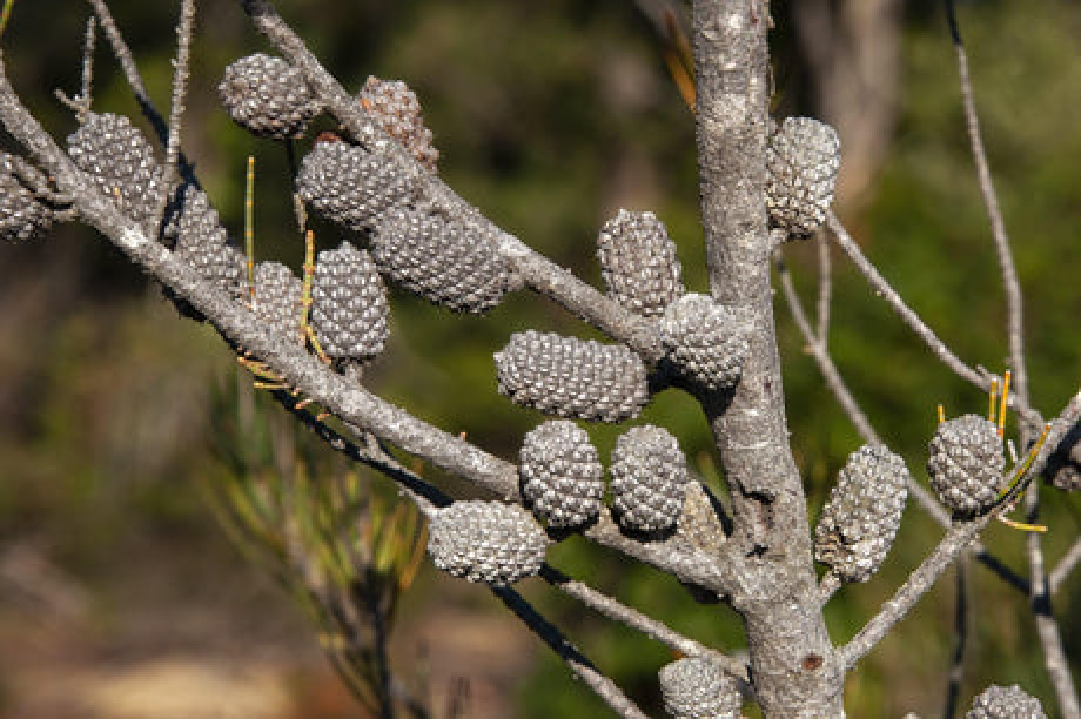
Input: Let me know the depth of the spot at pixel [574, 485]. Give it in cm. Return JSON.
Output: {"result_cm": 27.4}
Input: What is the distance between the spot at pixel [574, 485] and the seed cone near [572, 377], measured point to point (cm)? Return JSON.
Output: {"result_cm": 1.9}
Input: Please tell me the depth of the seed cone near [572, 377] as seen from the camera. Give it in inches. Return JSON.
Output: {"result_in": 11.0}
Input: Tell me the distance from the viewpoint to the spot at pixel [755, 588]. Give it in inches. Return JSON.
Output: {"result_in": 11.3}
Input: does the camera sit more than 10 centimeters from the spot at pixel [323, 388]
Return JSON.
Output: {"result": true}
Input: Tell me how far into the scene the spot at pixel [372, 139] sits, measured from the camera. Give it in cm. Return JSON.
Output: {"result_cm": 29.1}
